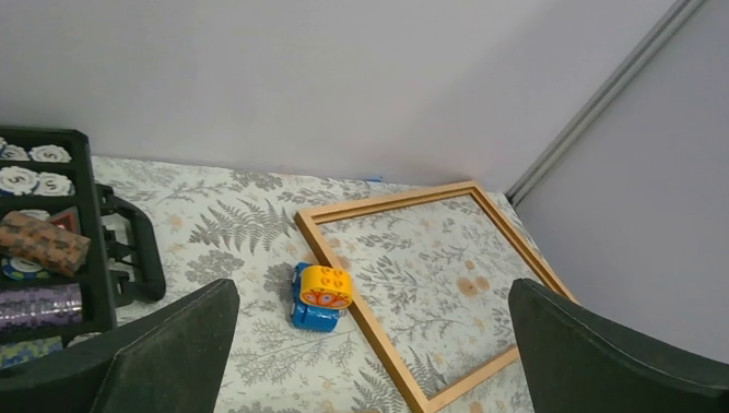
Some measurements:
How far back from the lens is pixel column 627, row 63?
839 millimeters
Depth estimate for pixel column 359, row 134, please.
762 millimeters
Find which of pixel column 531, row 124 and pixel column 606, row 9 lies farther from the camera.
pixel column 531, row 124
How far is pixel column 232, row 137 from pixel column 531, row 124?
553 millimeters
What's the z-distance of pixel column 232, row 137 from the camera?
680 millimeters
Give me the range from the camera to pixel column 293, row 308.
579 millimeters
Please report the distance between the lens and pixel column 336, row 221.
742 millimeters
